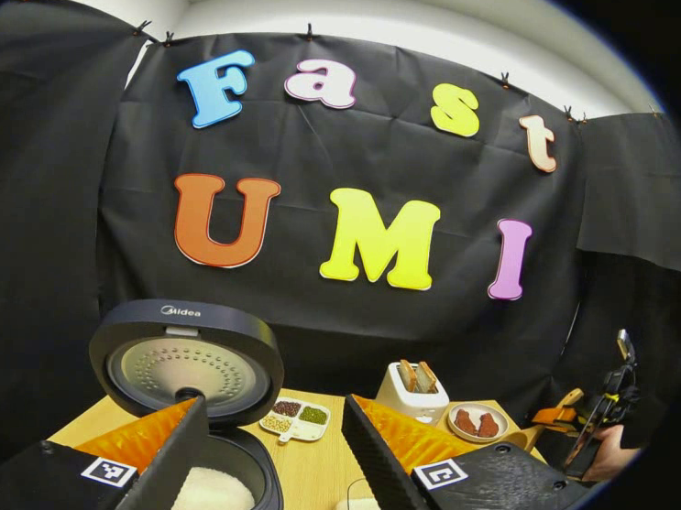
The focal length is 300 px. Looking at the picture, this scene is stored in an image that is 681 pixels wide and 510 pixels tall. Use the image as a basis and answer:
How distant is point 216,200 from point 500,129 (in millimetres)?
1032

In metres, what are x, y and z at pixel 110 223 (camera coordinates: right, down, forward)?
(-0.684, -0.127, 0.681)

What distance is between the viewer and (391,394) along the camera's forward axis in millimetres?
559

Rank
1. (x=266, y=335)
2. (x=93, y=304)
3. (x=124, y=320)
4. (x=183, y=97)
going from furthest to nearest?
1. (x=183, y=97)
2. (x=93, y=304)
3. (x=266, y=335)
4. (x=124, y=320)

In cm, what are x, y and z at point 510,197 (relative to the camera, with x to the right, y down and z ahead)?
(59.7, -23.5, 87.7)

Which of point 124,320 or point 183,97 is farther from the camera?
point 183,97

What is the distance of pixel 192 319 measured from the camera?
0.221m

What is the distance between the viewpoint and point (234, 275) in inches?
30.53

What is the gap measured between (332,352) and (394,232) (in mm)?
434

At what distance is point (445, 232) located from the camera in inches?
34.07

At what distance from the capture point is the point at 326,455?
17.90 inches

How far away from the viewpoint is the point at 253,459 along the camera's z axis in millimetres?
288

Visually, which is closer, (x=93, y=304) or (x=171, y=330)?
(x=171, y=330)

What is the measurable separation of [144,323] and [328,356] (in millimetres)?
667

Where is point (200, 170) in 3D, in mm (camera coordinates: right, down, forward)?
(-400, -294, 762)

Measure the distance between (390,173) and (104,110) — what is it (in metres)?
0.920

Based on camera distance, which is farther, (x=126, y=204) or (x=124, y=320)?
(x=126, y=204)

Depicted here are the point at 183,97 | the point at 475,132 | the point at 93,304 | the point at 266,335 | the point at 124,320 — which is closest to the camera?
the point at 124,320

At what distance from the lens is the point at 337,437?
20.63 inches

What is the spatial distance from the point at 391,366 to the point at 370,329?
0.600 feet

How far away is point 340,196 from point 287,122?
309mm

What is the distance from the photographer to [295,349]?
2.570 ft

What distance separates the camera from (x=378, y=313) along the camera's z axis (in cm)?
82.5
